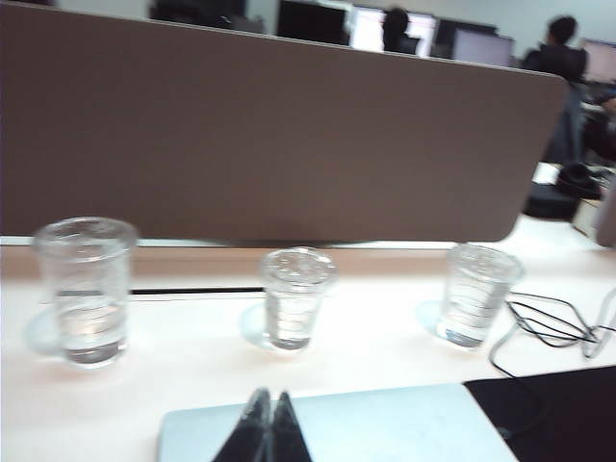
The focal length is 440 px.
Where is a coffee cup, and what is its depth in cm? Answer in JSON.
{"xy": [474, 295], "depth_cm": 54.9}
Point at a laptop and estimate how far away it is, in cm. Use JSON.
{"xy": [385, 424], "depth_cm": 43.7}
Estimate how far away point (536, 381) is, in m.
0.55
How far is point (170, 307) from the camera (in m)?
0.59
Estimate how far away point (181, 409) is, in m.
0.44
